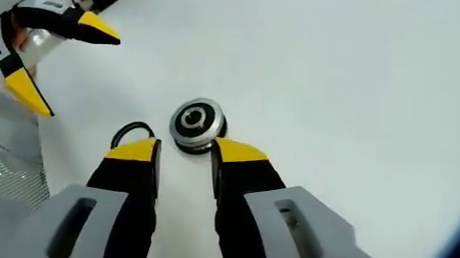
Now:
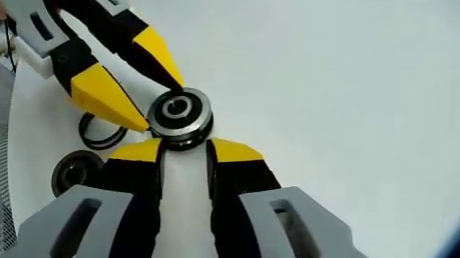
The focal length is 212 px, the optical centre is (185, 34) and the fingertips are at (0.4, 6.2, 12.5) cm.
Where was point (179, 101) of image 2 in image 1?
[195, 112]
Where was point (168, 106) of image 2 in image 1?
[186, 118]
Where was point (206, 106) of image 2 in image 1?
[219, 112]
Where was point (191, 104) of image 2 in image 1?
[205, 113]
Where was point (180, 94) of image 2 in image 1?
[195, 105]
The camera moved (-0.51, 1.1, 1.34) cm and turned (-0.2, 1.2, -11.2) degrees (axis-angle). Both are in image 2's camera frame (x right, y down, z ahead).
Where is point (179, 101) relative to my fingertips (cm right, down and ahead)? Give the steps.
In image 1: (195, 112)
Lens distortion: small
Corrected for the turn = (195, 112) rotated by (0.2, -1.2, 11.2) degrees = (175, 111)
Shift in y = 111 - 101 = 10 px
Pixels from centre = 111 - 34 = 77 px
Depth = (focal length * move down - pixels from centre * move ahead) / shift = (212 * 1.1 - 77 * 1.34) / 10 = (233.2 - 103.18) / 10 = 130.02 / 10 = 13.0 cm
Right of the camera = (x - centre x) * depth / focal length = (179 - 185) * 13.0 / 212 = -0.4 cm
Down from the camera = (y - centre y) * depth / focal length = (101 - 34) * 13.0 / 212 = 4.1 cm
Offset = (right, down, depth) - fingertips = (-0.4, 4.1, 13.0) - (0.4, 6.2, 12.5) = (-0.8, -2.1, 0.5) cm
Between the fingers? no
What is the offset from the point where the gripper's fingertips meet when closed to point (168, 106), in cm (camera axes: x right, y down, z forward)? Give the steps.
In image 1: (186, 118)
Lens distortion: small
Corrected for the turn = (186, 118) rotated by (0.2, -1.2, 11.2) degrees = (165, 115)
Shift in y = 115 - 106 = 9 px, too small to triangulate
Depth ~ 13.4 cm
Right of the camera ~ -1.1 cm
Down from the camera ~ 4.7 cm
Offset = (right, down, depth) - fingertips = (-1.1, 4.7, 13.4) - (0.4, 6.2, 12.5) = (-1.5, -1.5, 0.9) cm
Between the fingers? maybe
